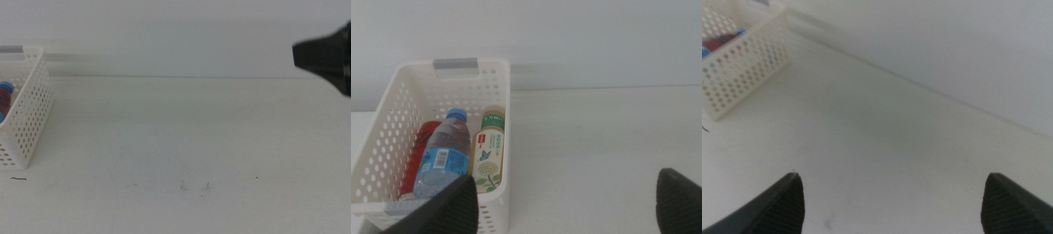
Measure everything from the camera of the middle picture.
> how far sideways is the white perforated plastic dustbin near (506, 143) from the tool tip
left 7.0 cm
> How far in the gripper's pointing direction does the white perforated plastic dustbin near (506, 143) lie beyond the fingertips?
23.8 cm
